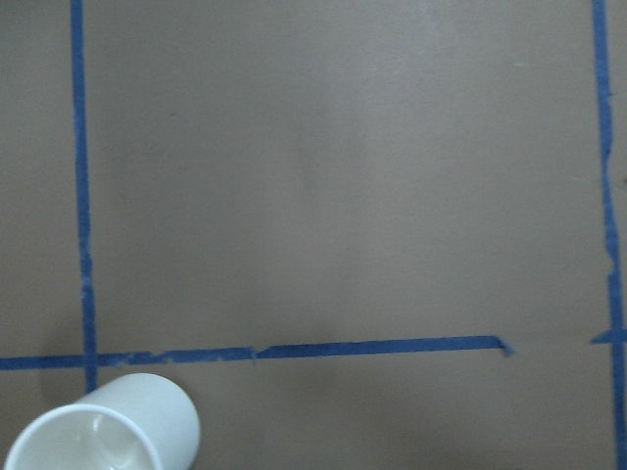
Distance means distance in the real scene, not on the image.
straight-line distance the spot at pixel x=288, y=169 to the spot at pixel x=289, y=97: 5.5 cm.
the spot at pixel x=344, y=169 observed depth: 34.1 cm.
est. distance the spot at pixel x=518, y=135 to the spot at pixel x=502, y=224: 6.7 cm.
estimated depth of the spot at pixel x=91, y=172: 34.9 cm.
